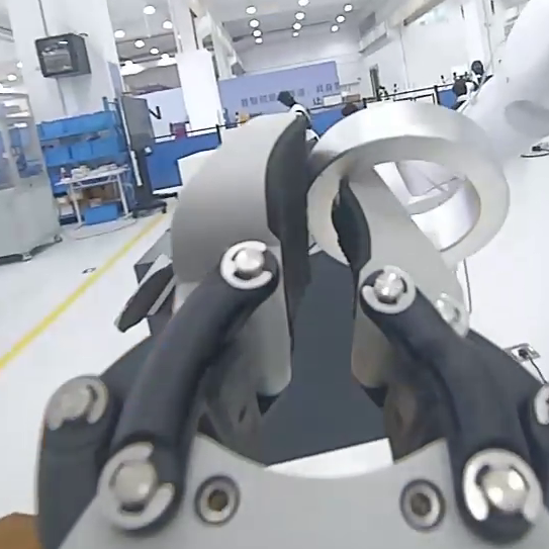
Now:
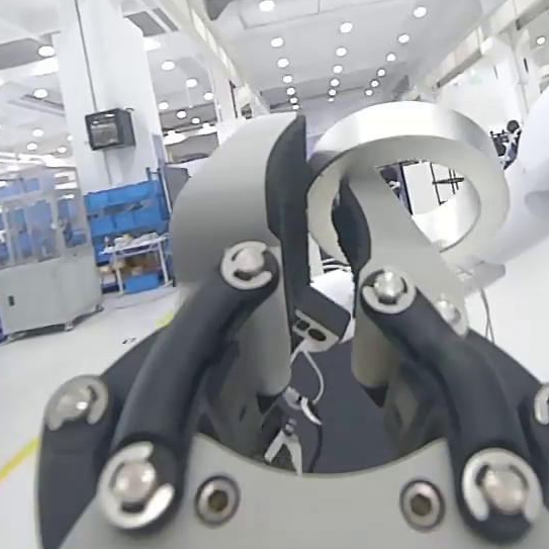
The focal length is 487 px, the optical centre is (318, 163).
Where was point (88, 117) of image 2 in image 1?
[38, 42]
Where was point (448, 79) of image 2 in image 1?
[415, 17]
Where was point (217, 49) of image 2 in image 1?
out of view
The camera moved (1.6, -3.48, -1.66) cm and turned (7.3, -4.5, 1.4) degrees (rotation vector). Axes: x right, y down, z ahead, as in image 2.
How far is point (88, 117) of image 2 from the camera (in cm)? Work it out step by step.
Match in image 1: (38, 42)
Lens distortion: too large to triangulate
Depth ≈ 595.1 cm
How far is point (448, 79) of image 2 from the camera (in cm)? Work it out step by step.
Match in image 1: (415, 17)
Lens distortion: small
Corrected for the turn = (415, 17) rotated by (-7.3, 4.5, -1.4) degrees = (449, 78)
Shift in x = 449 - 448 = 1 px, too small to triangulate
Depth ≈ 824.0 cm
